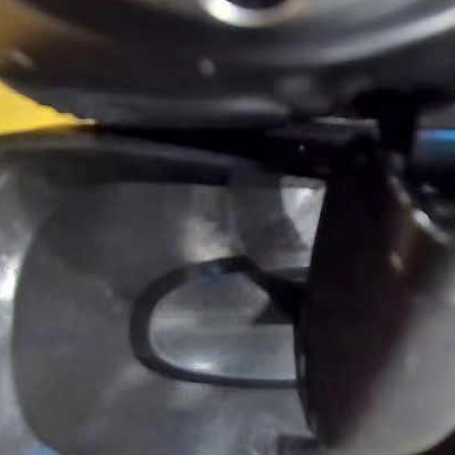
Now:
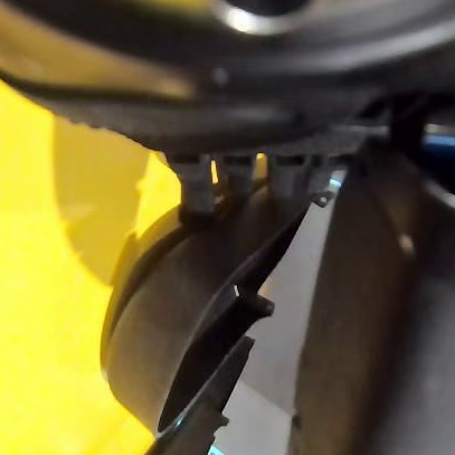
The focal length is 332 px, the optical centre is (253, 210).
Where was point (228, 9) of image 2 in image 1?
moved
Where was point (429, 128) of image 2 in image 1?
moved
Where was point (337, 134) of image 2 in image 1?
on the gripper
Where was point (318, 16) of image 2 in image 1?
moved
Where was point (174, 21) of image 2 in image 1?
moved
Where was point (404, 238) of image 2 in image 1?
on the gripper
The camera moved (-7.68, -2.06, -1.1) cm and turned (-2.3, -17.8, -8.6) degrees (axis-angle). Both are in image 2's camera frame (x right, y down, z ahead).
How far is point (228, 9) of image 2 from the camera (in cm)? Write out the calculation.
Match in image 1: it moved, so can't triangulate
Depth by eye ≈ 4.2 cm
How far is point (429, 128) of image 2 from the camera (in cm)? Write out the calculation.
Match in image 1: it moved, so can't triangulate
Depth by eye ≈ 5.2 cm
